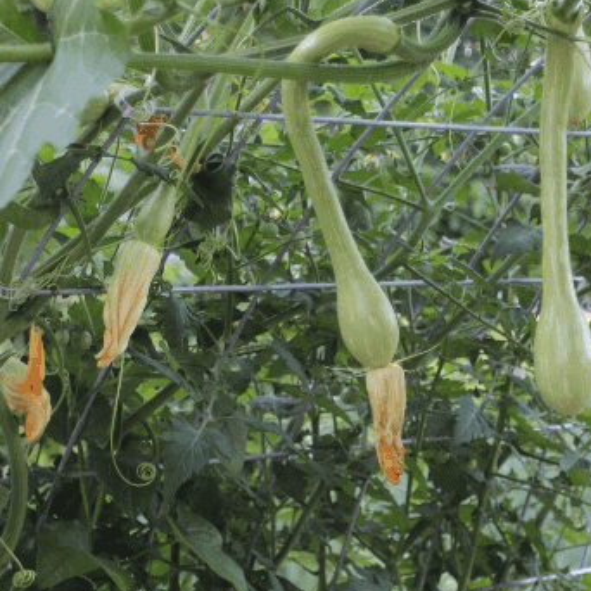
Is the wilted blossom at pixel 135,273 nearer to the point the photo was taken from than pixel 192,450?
Yes
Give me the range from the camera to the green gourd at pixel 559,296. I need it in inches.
37.4 inches
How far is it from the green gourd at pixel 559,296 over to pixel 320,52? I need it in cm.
22.5 centimeters
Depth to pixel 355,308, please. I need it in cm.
91.6 centimeters
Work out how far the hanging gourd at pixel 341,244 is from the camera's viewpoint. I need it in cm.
94.5 centimeters
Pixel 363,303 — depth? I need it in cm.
91.5 centimeters
